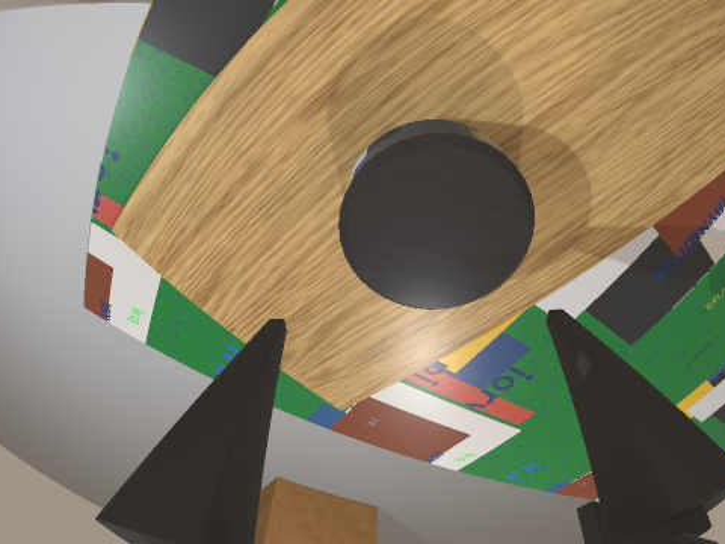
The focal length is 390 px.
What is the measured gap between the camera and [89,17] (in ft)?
2.003

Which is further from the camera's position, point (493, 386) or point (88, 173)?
point (88, 173)

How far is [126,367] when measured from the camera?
1.294 m

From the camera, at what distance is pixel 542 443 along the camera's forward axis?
1.022 ft

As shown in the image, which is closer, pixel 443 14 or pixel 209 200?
pixel 443 14

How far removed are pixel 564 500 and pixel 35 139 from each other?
9.692 ft

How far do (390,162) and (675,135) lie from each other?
0.523ft

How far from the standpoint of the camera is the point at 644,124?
0.149 m

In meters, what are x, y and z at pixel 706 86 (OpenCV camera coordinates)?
(0.181, -0.099, 0.129)

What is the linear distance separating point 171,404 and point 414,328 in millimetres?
1514

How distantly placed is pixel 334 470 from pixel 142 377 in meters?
0.923

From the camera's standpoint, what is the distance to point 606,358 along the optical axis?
0.292 ft

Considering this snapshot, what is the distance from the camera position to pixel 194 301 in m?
0.233

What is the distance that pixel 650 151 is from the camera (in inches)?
6.14

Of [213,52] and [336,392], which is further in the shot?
[336,392]

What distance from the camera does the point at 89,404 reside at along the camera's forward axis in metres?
1.521

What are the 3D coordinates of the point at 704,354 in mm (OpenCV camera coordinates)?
(302, 74, 240)
